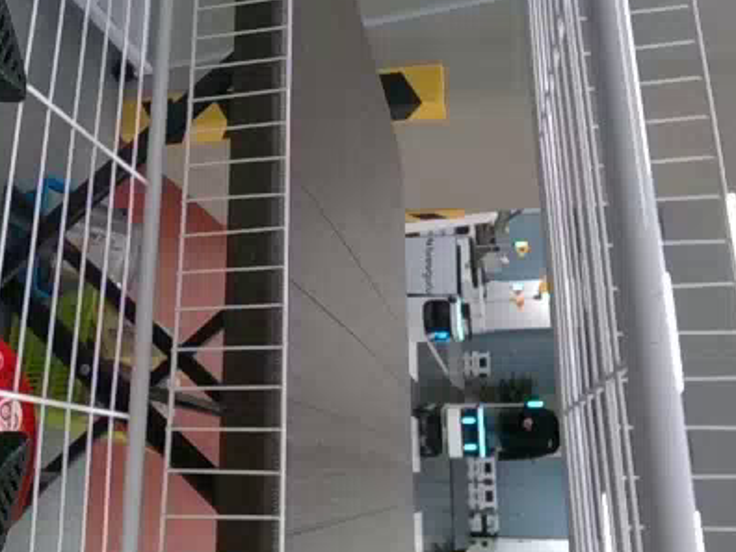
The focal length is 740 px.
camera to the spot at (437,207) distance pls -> 2.27 meters
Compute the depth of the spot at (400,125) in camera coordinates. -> 1.73 meters
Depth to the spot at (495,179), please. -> 2.06 meters
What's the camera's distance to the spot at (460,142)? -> 1.83 meters
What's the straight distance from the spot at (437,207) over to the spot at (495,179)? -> 0.26 meters
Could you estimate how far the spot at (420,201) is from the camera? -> 2.21 meters
